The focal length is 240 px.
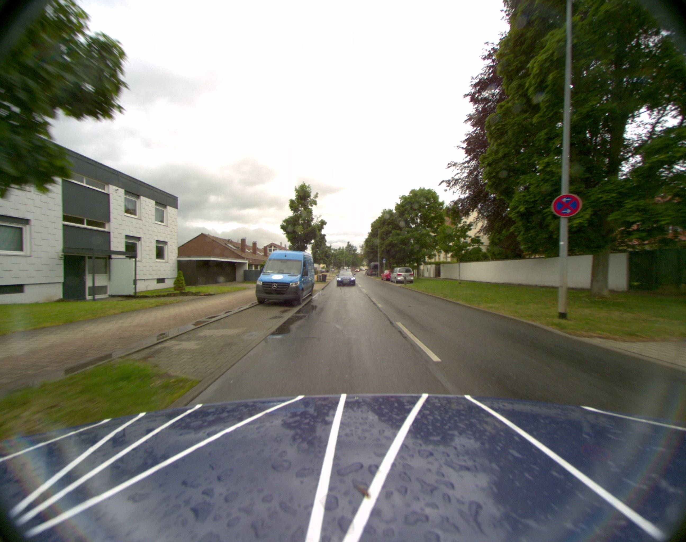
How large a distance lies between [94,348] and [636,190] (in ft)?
46.7

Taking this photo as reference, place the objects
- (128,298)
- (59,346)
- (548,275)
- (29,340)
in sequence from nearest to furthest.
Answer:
(59,346), (29,340), (128,298), (548,275)

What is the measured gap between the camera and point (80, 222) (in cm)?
1368

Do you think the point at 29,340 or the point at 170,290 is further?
the point at 170,290

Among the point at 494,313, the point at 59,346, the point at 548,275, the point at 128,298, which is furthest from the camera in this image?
the point at 548,275

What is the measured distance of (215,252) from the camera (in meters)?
32.2

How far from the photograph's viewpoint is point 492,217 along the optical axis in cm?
1727

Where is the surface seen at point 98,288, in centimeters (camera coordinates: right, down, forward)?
(-1400, 87, 1369)

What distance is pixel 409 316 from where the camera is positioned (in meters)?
8.61

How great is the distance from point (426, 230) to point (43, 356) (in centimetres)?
2790

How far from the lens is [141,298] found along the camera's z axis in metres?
13.8

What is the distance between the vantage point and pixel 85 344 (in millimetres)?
5231

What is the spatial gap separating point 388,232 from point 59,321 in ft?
87.9

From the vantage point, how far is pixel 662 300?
31.1 ft

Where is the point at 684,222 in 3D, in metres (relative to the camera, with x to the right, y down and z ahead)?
(8.10, -1.22, 5.74)

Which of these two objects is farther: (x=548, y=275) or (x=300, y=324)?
(x=548, y=275)

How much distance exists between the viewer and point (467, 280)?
87.6 feet

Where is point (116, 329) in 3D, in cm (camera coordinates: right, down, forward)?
(-608, 150, 643)

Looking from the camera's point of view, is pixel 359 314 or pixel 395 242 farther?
pixel 395 242

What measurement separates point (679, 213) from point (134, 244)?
948 inches

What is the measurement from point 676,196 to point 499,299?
20.0 feet

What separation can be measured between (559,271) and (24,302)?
2756cm

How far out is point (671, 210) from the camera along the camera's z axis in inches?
235
